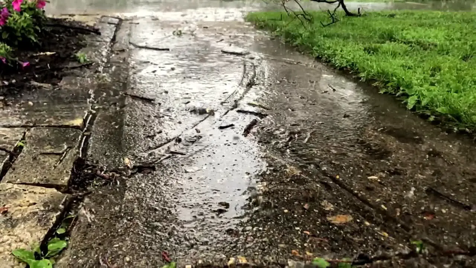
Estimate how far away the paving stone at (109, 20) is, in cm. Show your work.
Opposite edges: (100, 18), (119, 22)
True span ≈ 29.5 cm
Span in pixels = √((119 − 100)² + (22 − 18)²) = 19 px
Focal length ≈ 400 px
Distance from the camera = focal length × true span ÷ span in pixels = 400 × 29.5 ÷ 19 = 621.1 cm
